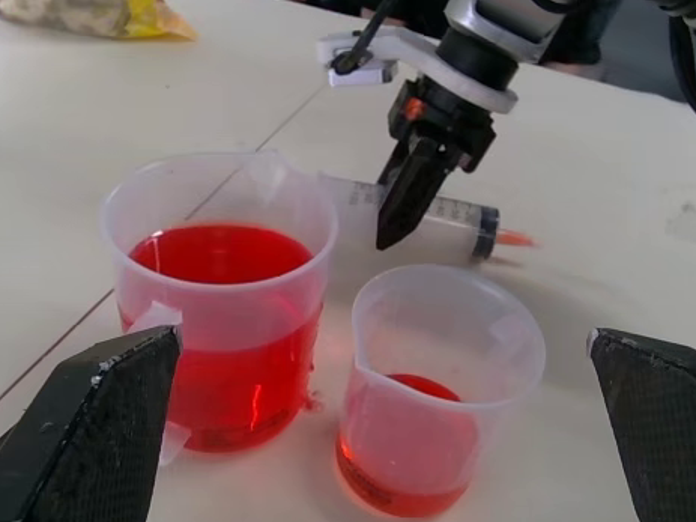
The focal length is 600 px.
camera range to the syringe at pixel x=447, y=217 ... 36.9 centimeters
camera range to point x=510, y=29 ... 31.6 centimeters
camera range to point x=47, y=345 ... 29.1 centimeters
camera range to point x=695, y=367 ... 7.5 centimeters
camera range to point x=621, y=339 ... 9.2 centimeters
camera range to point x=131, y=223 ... 24.6 centimeters
